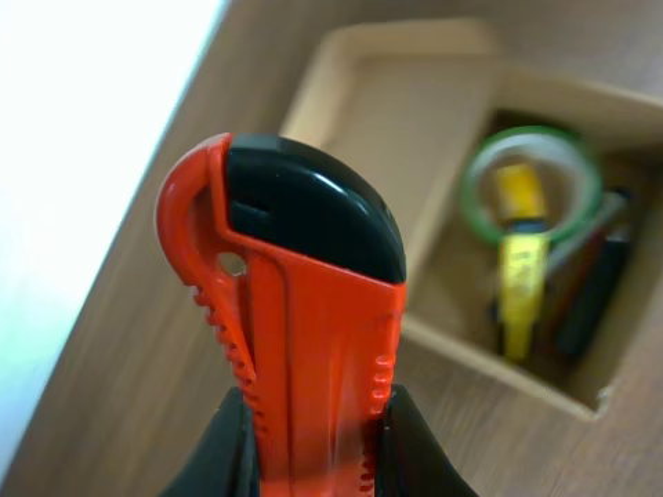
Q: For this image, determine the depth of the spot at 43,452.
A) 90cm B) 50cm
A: B
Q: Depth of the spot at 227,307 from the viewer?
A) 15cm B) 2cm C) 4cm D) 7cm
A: D
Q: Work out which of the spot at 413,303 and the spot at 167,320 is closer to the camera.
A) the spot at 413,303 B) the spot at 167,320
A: A
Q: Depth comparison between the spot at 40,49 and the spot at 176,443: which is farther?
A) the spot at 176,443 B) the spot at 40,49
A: A
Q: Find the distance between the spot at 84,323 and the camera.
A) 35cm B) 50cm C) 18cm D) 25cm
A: B
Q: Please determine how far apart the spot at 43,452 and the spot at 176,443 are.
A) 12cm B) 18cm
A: B
